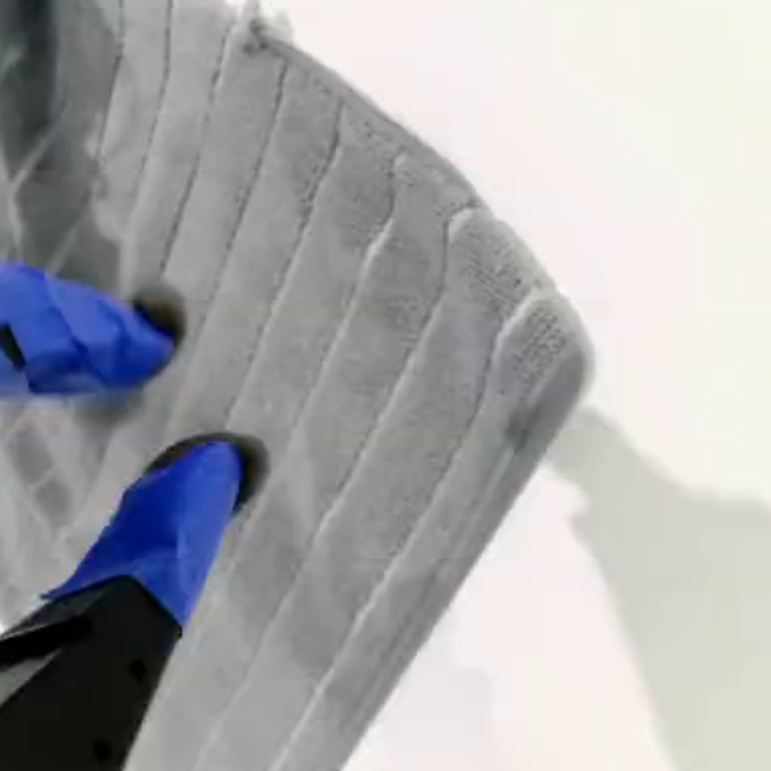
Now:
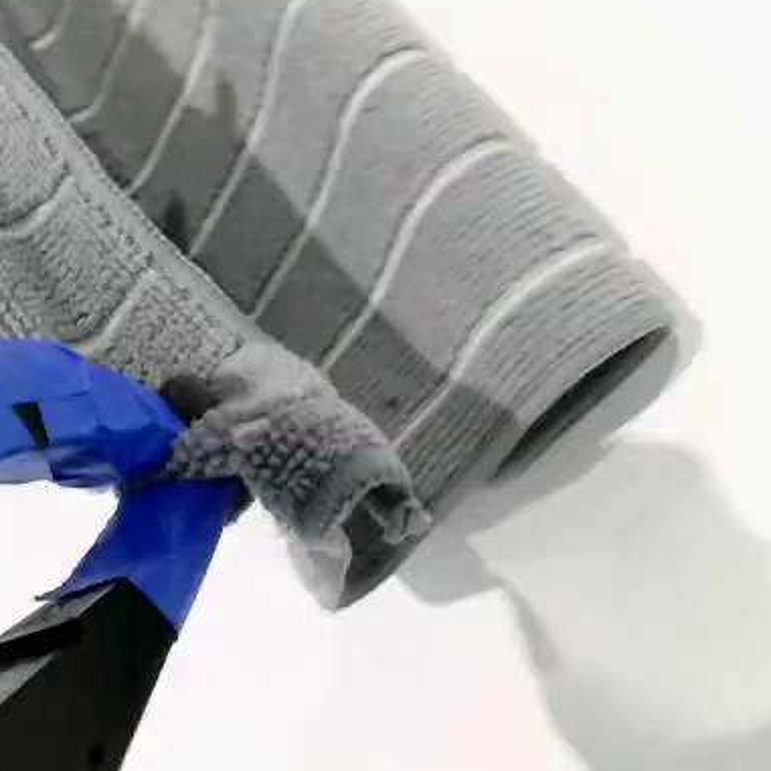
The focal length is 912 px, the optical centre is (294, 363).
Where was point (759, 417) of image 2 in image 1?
[672, 603]
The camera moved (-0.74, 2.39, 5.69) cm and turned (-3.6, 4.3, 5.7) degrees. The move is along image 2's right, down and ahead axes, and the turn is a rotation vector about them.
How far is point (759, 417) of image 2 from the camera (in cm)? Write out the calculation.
Same point in image 1: (672, 603)
Lens distortion: small
Without the rotation = (672, 603) rotated by (3.6, -4.3, -5.7) degrees = (608, 503)
Parallax in x = 608 − 759 = -151 px
Pixels from centre = 608 − 294 = 314 px
Depth = (focal length × move right − pixels from centre × move ahead) ÷ parallax = (912 × (-0.74) − 314 × 5.69) ÷ (-151) = (-674.88 − 1786.66) ÷ (-151) = -2461.54 ÷ (-151) = 16.3 cm
